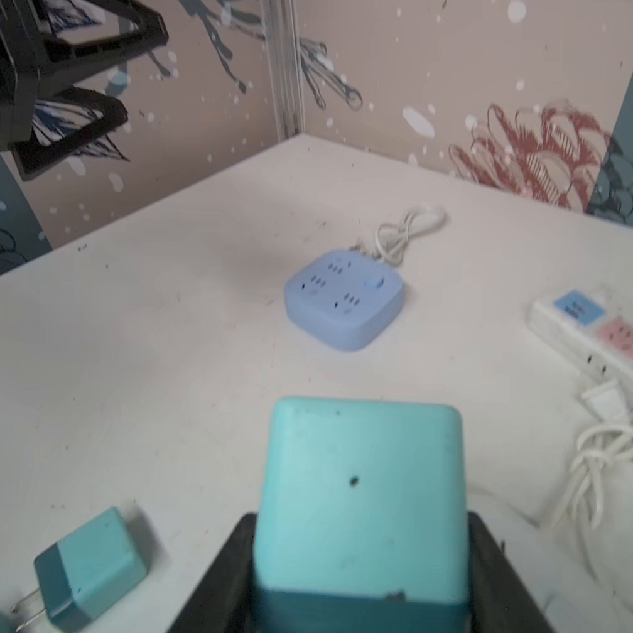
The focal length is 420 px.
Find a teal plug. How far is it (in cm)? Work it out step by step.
Position in the image: (87, 571)
Edges: (53, 544), (99, 616)
Span in pixels = √((99 − 53)² + (616 − 544)²) = 85 px
Actual span ≈ 4.6 cm
Depth = focal length × actual span ÷ span in pixels = 420 × 4.6 ÷ 85 = 22.7 cm
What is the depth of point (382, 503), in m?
0.079
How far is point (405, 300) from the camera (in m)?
0.436
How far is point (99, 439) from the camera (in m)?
0.323
